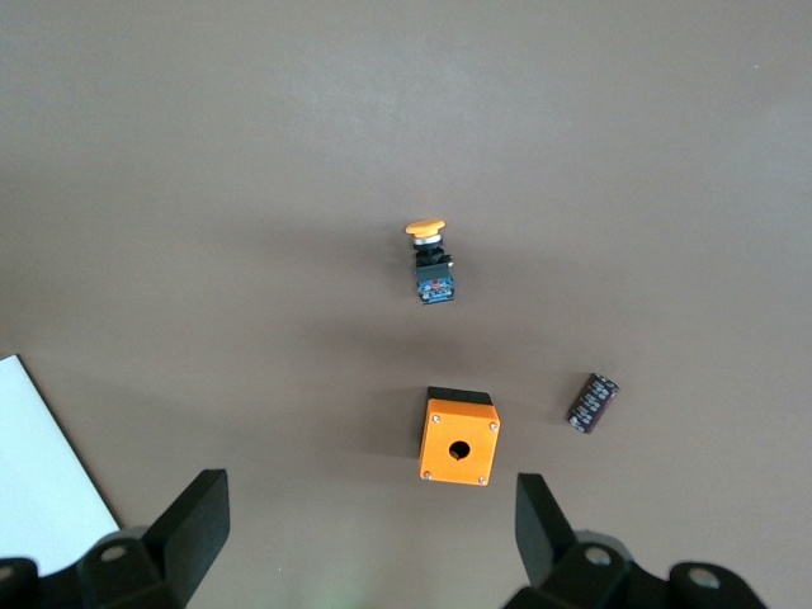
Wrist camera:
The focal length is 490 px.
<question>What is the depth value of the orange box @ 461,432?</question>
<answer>49.8 centimetres</answer>
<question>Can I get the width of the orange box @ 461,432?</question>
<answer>7.4 centimetres</answer>
